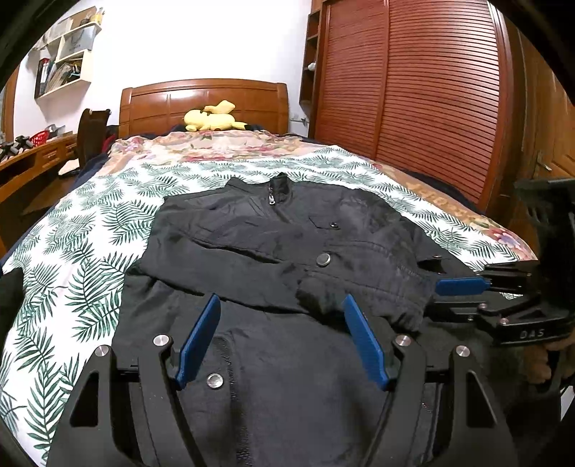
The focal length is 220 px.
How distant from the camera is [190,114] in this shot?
4.231 feet

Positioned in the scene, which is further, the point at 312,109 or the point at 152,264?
the point at 312,109

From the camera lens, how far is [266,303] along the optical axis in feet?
0.752

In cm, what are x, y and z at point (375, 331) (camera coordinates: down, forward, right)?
(3.6, 8.1, 3.8)

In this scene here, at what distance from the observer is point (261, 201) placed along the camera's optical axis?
0.469 metres

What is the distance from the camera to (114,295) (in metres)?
0.217

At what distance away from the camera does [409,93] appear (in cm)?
75.5

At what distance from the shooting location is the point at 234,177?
543mm

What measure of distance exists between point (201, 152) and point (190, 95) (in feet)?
2.600

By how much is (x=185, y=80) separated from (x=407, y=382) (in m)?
1.978

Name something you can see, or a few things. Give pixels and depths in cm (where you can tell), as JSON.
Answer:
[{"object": "wooden headboard", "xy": [205, 102], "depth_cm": 140.0}, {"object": "black jacket", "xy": [288, 230], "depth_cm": 34.6}, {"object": "floral blanket", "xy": [223, 144], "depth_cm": 123.7}, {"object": "leaf-print sheet", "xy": [83, 230]}]

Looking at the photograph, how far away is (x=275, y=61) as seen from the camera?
1483 mm

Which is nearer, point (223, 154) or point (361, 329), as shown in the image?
point (361, 329)

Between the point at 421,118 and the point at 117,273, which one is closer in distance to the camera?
the point at 117,273

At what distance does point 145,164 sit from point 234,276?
769mm

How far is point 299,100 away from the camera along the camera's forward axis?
1767 mm

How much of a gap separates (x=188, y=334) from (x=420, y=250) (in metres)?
0.383

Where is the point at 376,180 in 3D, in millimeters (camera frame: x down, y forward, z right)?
(-222, 711, 328)
